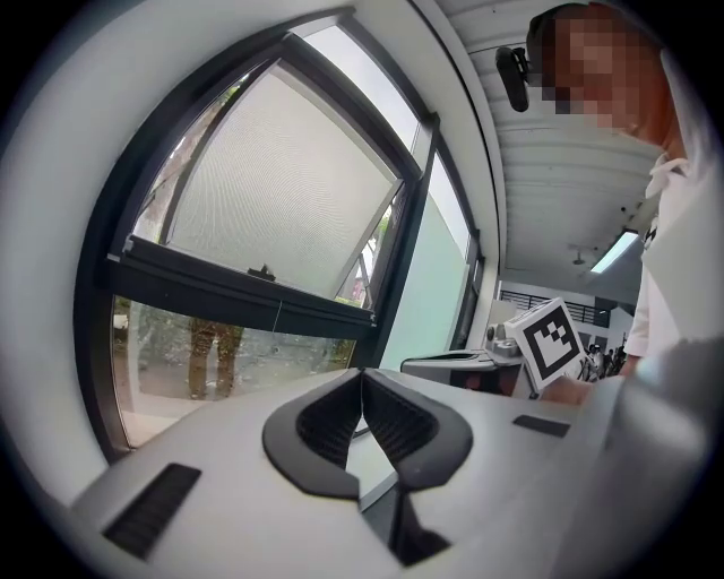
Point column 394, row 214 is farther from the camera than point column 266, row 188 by 281 mm.
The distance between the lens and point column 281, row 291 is 425 mm.
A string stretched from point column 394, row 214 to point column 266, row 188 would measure 596 mm.
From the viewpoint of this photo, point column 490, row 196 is 1426 mm away.
